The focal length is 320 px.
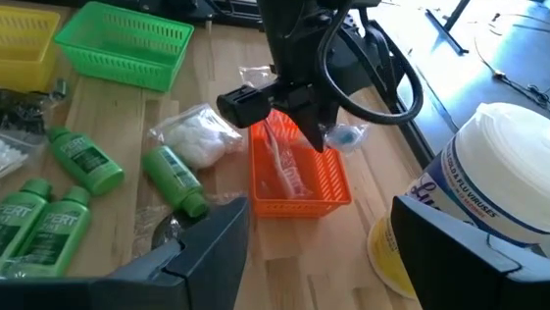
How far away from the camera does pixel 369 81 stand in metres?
0.272

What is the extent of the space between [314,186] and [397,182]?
13.4 cm

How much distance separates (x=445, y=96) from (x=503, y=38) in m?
1.657

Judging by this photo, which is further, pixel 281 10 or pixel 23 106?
pixel 23 106

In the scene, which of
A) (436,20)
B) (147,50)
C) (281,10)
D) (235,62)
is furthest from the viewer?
(436,20)

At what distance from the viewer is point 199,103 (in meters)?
0.471

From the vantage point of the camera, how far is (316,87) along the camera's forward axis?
0.288 meters

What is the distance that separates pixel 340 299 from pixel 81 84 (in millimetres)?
429

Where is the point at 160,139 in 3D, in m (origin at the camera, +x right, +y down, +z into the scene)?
(-0.144, -0.019, 0.409)

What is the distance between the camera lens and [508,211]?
21.2 centimetres

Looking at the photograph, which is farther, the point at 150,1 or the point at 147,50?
the point at 150,1

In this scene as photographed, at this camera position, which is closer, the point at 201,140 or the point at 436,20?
the point at 201,140

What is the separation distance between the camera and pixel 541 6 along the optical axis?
403.8cm

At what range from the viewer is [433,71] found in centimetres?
243.4

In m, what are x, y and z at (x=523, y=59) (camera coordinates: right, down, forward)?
(2.439, -0.941, 2.920)

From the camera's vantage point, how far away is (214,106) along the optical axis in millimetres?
473

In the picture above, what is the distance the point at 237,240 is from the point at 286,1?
219mm

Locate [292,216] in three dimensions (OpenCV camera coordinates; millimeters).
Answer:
(22, 72, 376)

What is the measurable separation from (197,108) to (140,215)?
0.170 meters

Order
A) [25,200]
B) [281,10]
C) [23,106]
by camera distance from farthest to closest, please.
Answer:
[23,106]
[25,200]
[281,10]

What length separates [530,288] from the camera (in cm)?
4.9

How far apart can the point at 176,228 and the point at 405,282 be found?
246 millimetres

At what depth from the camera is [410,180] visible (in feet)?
1.518
